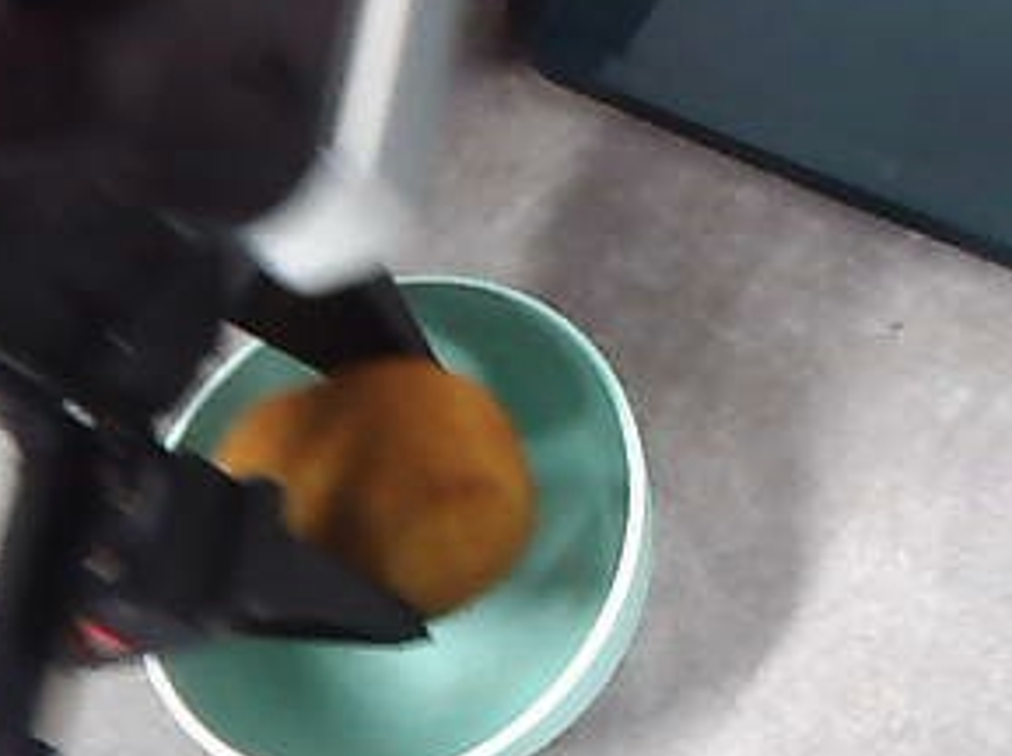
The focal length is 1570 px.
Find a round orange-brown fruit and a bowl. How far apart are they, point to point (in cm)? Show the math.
Round orange-brown fruit: at (393, 456), depth ≈ 31.5 cm
Bowl: at (330, 719), depth ≈ 34.8 cm
Offset across the image ≈ 6.0 cm
Depth offset = 34.8 - 31.5 = 3.3 cm
Total distance = √(offset across the image² + depth offset²) = √(6.0² + 3.3²) = 6.8 cm
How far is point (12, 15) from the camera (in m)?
0.21
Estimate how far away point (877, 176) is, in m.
0.39
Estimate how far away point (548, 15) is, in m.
0.44
